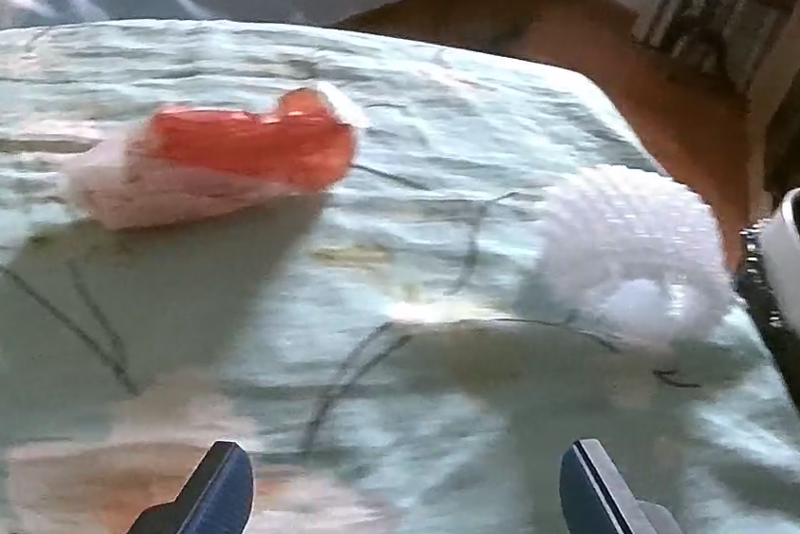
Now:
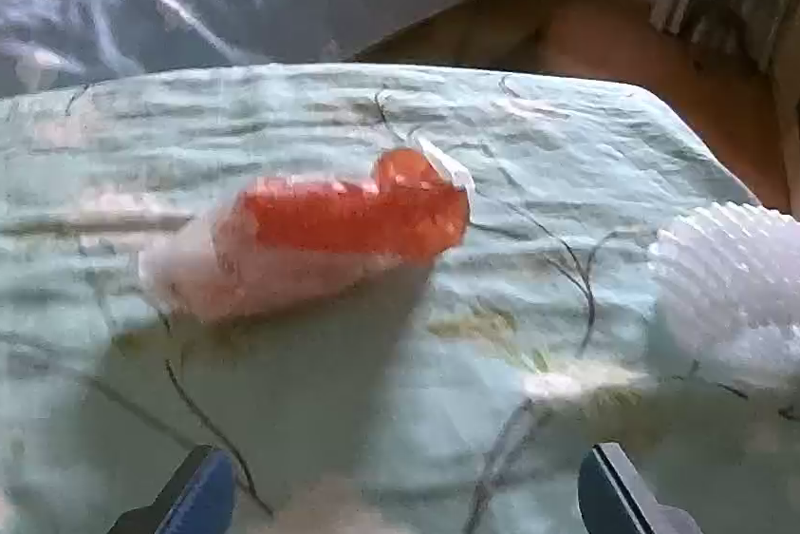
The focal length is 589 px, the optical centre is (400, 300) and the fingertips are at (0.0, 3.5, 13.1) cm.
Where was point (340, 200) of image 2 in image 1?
[237, 126]
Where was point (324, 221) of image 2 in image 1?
[222, 145]
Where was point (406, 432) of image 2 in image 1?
[268, 338]
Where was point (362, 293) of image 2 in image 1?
[254, 216]
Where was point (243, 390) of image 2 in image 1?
[132, 290]
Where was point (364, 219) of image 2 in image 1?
[258, 146]
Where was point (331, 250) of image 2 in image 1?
[225, 172]
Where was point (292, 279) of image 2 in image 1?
[188, 195]
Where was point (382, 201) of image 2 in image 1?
[275, 131]
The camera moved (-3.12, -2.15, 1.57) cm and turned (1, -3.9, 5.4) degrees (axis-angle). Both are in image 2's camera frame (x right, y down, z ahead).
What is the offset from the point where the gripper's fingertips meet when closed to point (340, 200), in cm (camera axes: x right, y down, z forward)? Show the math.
In image 1: (237, 126)
Lens distortion: too large to triangulate
Depth ≈ 19.3 cm
Right of the camera = (x - centre x) × depth / focal length = (340 - 400) × 19.3 / 589 = -2.0 cm
Down from the camera = (y - centre y) × depth / focal length = (200 - 300) × 19.3 / 589 = -3.3 cm
Offset = (right, down, depth) - fingertips = (-2.0, -3.3, 19.3) - (0.0, 3.5, 13.1) = (-2.0, -6.8, 6.2) cm
Would closing now pinch that exact spot? no
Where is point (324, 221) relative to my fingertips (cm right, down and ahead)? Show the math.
In image 1: (222, 145)
Lens distortion: too large to triangulate
Depth ≈ 19.2 cm
Right of the camera = (x - centre x) × depth / focal length = (324 - 400) × 19.2 / 589 = -2.5 cm
Down from the camera = (y - centre y) × depth / focal length = (221 - 300) × 19.2 / 589 = -2.6 cm
Offset = (right, down, depth) - fingertips = (-2.5, -2.6, 19.2) - (0.0, 3.5, 13.1) = (-2.5, -6.1, 6.1) cm
Would closing now pinch that exact spot? no
